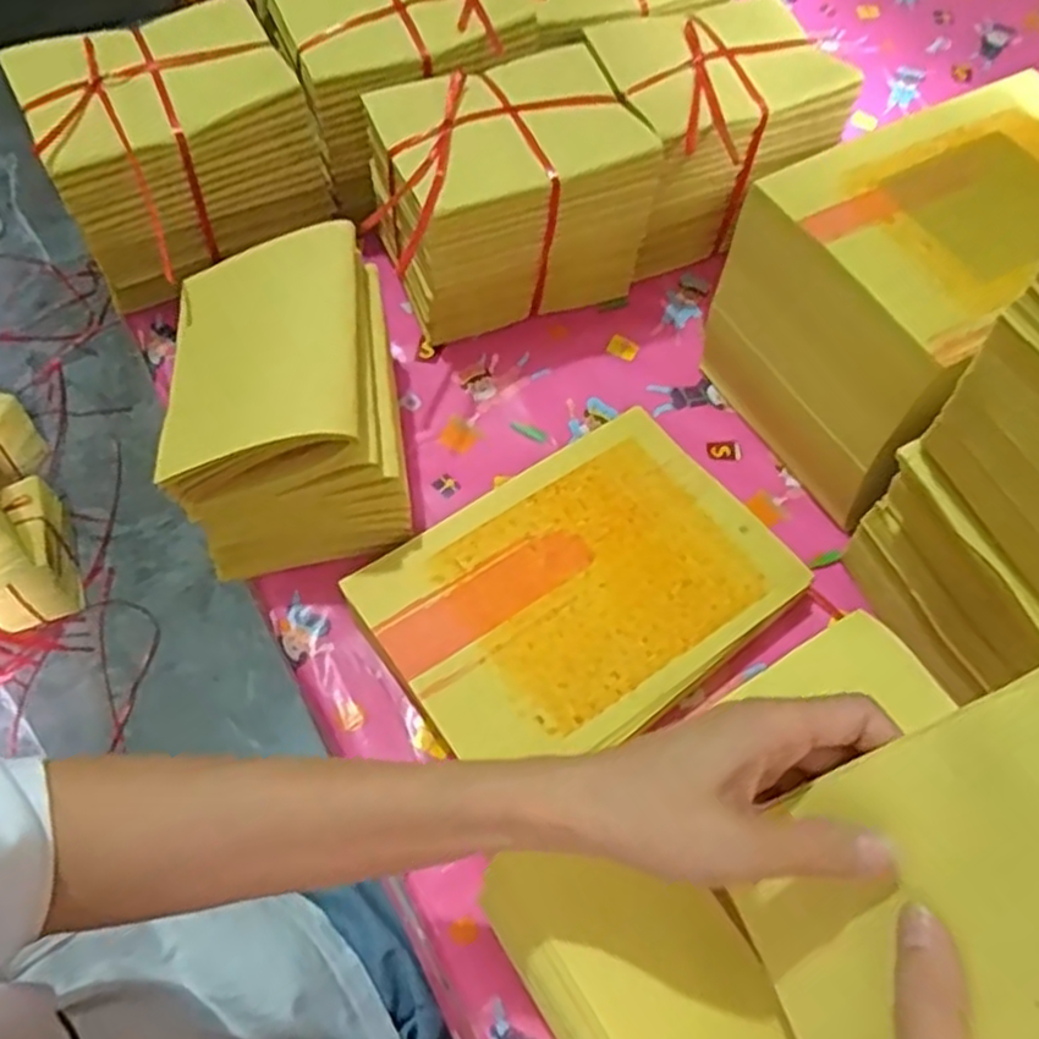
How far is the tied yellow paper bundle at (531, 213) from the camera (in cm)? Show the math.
Opposite edges: (377, 225), (661, 157)
Physical span ≈ 20.2 cm
Span in pixels = √((661 − 377)² + (225 − 157)²) = 292 px
Focal length ≈ 840 px
Distance = focal length × physical span ÷ span in pixels = 840 × 20.2 ÷ 292 = 58.1 cm
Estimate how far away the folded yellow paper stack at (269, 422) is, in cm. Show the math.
Opposite edges: (285, 234), (283, 571)
Physical span ≈ 20.2 cm
Span in pixels = √((285 − 283)² + (571 − 234)²) = 337 px
Distance = focal length × physical span ÷ span in pixels = 840 × 20.2 ÷ 337 = 50.4 cm
